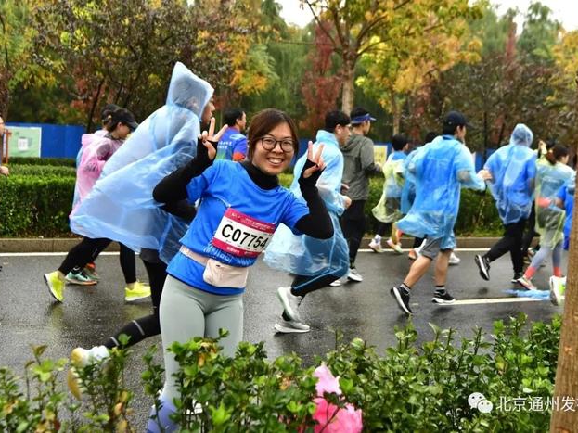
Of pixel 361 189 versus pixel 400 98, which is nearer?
pixel 361 189

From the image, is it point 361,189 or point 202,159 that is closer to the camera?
point 202,159

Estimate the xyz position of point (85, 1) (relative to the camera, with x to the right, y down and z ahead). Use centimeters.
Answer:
(-353, -374, 1354)

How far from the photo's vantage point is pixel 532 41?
3669cm

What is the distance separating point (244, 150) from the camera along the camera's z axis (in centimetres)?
659

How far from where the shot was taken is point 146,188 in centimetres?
428

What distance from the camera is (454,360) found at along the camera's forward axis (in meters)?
3.51

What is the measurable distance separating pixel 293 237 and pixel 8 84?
1627 centimetres

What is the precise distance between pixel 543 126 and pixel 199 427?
2062 centimetres

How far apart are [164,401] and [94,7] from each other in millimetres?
11587

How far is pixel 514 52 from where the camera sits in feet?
109

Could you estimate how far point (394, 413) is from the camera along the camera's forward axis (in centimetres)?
285

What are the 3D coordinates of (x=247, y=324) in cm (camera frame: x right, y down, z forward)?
(-36, 92, 663)

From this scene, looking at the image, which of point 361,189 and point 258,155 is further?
point 361,189

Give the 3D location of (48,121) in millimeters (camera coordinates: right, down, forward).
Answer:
(-9208, -3626, 29870)

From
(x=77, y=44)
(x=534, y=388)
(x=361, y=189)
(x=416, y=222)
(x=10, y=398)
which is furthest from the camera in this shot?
(x=77, y=44)

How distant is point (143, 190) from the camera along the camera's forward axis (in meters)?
4.29

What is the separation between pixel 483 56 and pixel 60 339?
2265cm

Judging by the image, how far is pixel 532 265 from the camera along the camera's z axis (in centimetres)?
898

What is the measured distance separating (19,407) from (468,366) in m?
1.89

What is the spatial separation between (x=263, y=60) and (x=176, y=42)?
41.6 feet

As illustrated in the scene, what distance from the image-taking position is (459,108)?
2189cm

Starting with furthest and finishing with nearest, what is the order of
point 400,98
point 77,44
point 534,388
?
point 400,98 > point 77,44 > point 534,388
